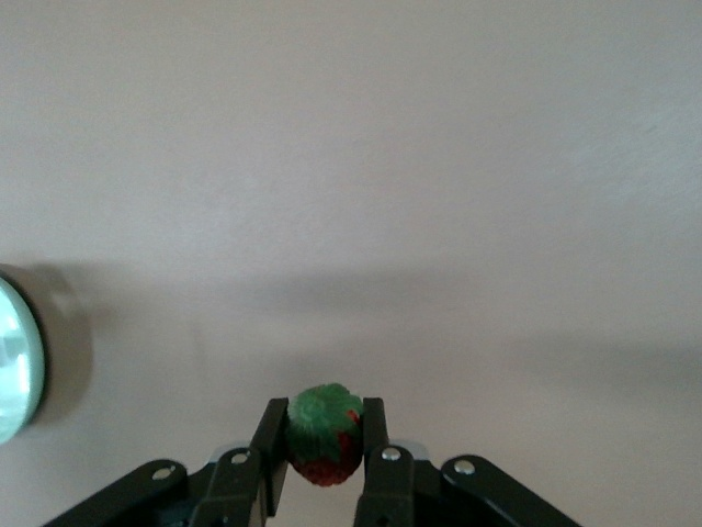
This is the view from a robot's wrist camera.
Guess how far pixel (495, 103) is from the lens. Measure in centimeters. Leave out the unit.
27.2
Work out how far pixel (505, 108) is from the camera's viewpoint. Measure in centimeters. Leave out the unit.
27.1
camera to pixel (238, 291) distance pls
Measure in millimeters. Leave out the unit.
353
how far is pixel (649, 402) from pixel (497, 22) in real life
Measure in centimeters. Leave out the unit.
25.5
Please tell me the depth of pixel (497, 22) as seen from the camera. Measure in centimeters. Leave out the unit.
26.6
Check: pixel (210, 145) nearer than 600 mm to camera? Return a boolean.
True
